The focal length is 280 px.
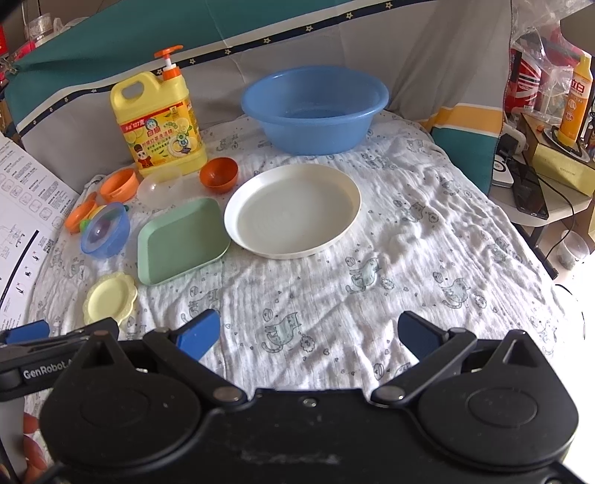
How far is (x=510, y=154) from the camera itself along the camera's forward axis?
481mm

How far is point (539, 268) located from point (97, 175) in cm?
95.4

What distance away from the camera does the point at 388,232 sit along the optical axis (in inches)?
13.36

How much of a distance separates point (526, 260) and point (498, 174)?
9.72 inches

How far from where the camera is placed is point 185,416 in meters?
0.045

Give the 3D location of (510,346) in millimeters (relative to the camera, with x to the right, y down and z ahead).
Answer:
(63, 31, 65)

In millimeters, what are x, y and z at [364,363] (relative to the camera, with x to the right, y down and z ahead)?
(52, 109, 237)

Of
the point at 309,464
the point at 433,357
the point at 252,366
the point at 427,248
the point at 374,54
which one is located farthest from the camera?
the point at 374,54

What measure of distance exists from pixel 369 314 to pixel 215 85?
58.0 cm

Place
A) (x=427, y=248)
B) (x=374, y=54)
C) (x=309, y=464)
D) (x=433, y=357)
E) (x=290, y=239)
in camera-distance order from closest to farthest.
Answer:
(x=309, y=464) < (x=433, y=357) < (x=427, y=248) < (x=290, y=239) < (x=374, y=54)

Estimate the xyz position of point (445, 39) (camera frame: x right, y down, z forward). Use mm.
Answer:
(307, -462, 431)

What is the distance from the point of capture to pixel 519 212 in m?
0.415

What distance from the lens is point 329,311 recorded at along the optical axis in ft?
0.914

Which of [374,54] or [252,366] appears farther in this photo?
[374,54]

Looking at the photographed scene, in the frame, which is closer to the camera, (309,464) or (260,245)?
(309,464)

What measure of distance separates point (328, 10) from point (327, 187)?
0.392m

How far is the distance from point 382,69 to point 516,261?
49.3 centimetres

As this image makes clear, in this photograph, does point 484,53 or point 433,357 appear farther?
point 484,53

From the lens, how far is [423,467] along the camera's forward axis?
3.4 centimetres

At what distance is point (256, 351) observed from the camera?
0.258 metres

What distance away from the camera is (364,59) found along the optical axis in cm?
50.8

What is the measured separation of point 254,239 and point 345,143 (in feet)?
0.772

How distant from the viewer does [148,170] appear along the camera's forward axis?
0.475m
